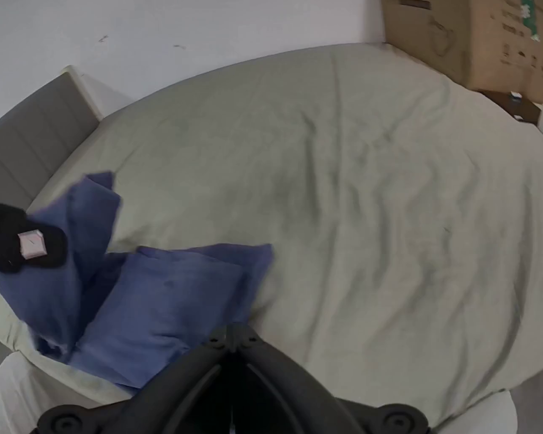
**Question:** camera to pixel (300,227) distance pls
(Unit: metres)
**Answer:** 0.275

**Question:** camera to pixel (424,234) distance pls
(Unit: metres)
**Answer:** 0.237

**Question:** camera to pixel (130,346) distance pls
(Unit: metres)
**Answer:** 0.162

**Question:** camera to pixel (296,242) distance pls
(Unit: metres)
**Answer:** 0.262

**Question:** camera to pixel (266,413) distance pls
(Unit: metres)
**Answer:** 0.061

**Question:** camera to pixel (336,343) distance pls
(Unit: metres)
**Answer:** 0.187

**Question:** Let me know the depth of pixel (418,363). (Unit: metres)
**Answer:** 0.160

